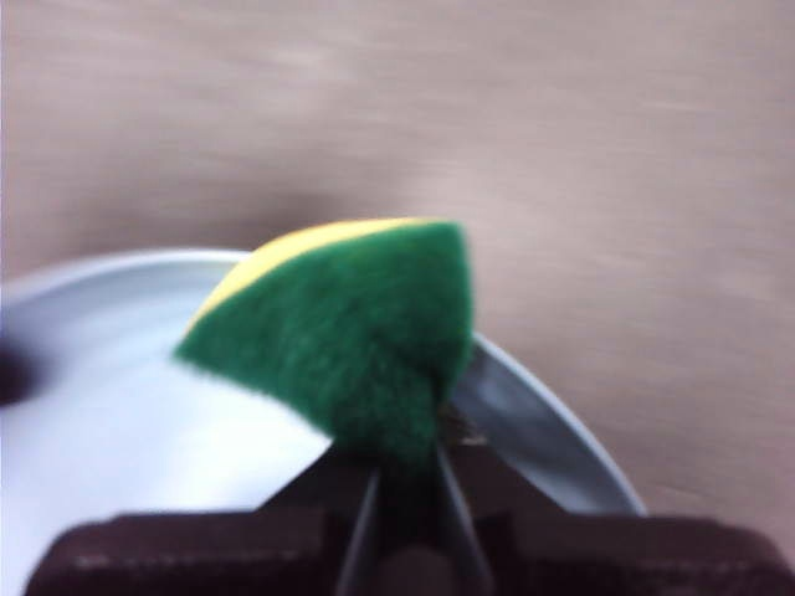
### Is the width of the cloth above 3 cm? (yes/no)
yes

